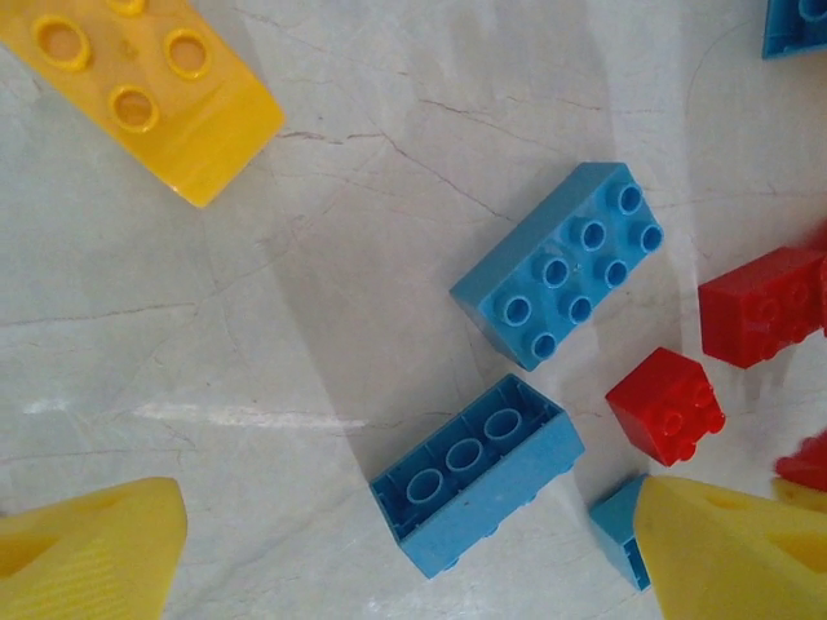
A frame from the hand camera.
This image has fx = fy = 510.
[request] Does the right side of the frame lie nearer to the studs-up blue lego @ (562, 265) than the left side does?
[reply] yes
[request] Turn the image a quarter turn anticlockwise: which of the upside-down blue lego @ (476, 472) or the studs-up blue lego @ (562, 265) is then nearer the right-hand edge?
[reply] the upside-down blue lego
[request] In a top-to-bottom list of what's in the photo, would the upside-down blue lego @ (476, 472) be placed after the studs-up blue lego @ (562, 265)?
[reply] yes
